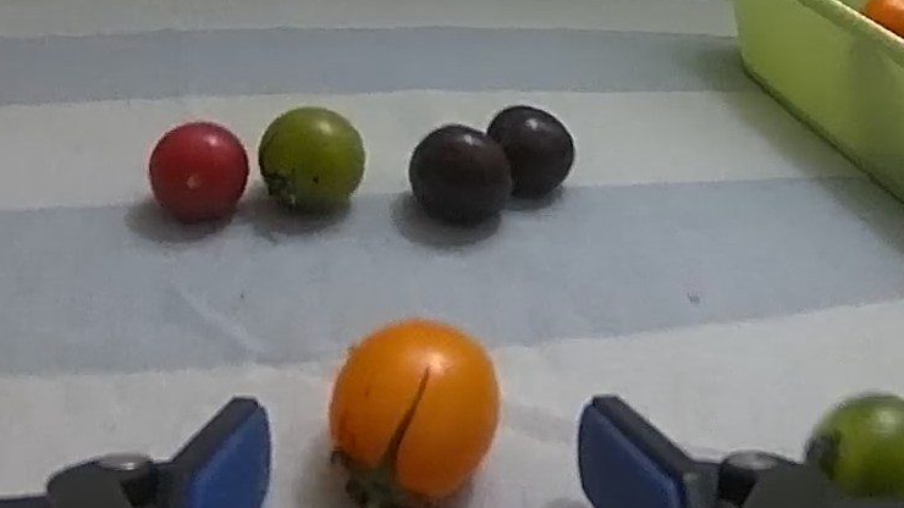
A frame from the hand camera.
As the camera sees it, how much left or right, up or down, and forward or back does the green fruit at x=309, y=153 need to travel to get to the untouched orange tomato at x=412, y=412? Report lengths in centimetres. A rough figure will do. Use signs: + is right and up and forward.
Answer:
[+3, -5, -8]
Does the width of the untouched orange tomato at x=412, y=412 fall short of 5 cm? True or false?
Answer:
True
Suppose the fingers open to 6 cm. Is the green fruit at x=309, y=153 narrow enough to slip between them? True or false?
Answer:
True
